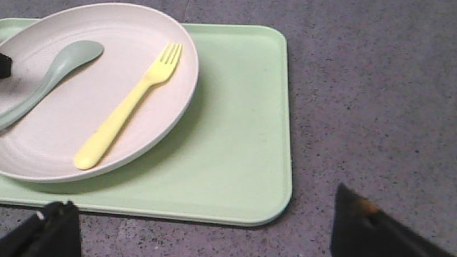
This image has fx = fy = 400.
From the fingertips, the distance to the plate at 36,149 comes to 287 millimetres.
